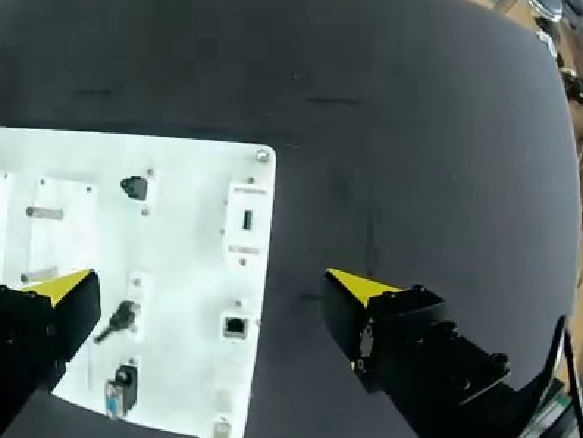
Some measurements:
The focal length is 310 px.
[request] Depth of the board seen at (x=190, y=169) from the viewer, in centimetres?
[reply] 22.4 centimetres.
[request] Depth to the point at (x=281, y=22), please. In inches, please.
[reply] 9.8 inches.
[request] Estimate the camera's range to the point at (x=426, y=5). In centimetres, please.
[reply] 27.3 centimetres.
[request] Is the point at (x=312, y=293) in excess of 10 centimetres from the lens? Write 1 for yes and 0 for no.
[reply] 1
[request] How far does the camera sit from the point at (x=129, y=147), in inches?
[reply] 8.6 inches.
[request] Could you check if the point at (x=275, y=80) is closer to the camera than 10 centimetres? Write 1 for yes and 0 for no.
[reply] 0
